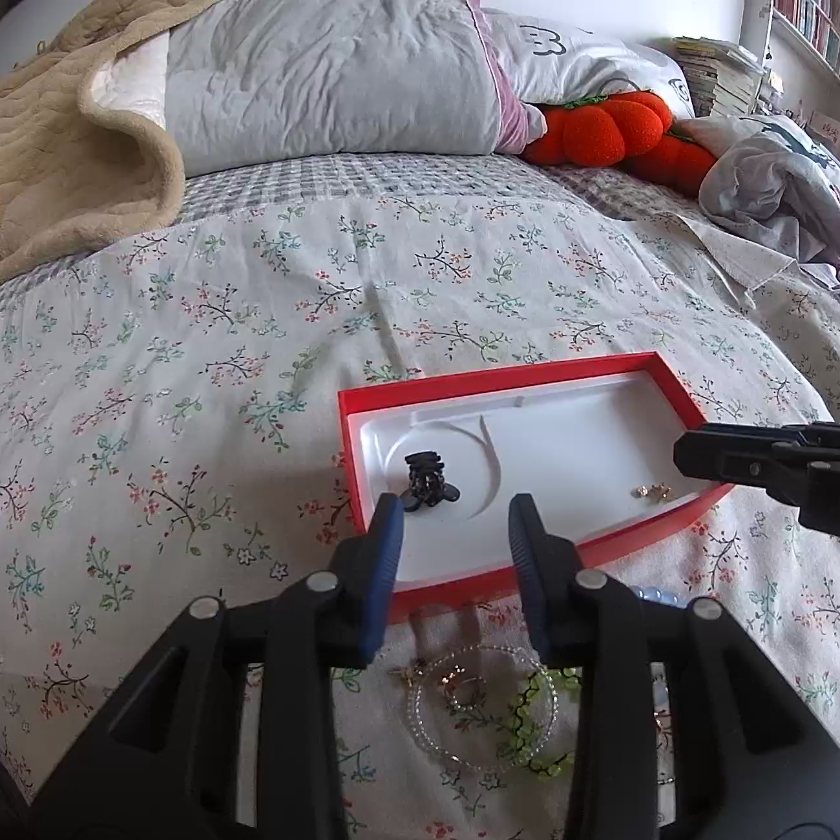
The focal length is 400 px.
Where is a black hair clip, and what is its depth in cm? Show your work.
Pixel: (429, 488)
Endpoints: (419, 452), (432, 506)
Span in pixels = sqrt((432 - 419)^2 + (506 - 452)^2) = 56 px
Actual span: about 2.3 cm
Distance from the camera = focal length * actual span / span in pixels = 400 * 2.3 / 56 = 16.4 cm
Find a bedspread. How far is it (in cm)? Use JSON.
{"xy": [148, 435], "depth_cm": 20.1}
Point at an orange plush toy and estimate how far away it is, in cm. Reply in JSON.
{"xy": [623, 126], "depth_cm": 56.3}
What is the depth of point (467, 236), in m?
0.369
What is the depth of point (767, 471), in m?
0.105
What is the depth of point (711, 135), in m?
0.560
